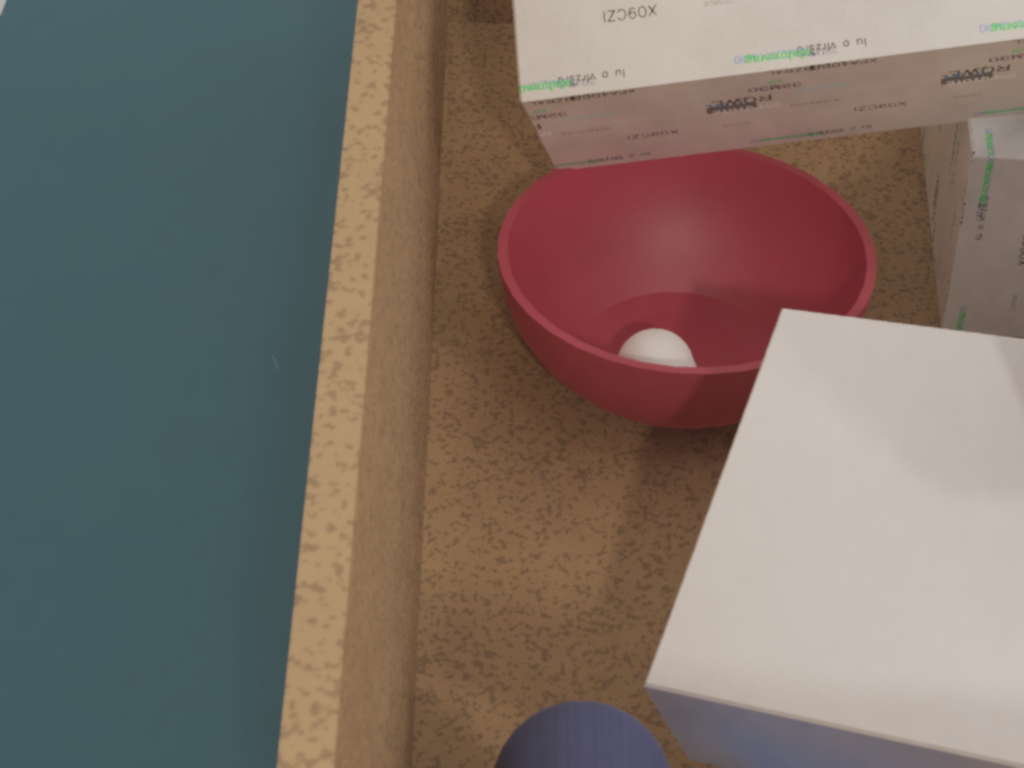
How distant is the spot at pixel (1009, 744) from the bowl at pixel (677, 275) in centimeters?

28.1

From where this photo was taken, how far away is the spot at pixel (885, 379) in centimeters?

55.2

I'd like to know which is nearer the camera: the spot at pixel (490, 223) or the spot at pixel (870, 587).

spot at pixel (870, 587)

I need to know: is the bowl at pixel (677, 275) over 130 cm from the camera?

no

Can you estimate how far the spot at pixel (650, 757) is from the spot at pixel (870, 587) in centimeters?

6.7

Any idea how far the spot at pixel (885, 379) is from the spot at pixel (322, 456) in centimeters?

22.4

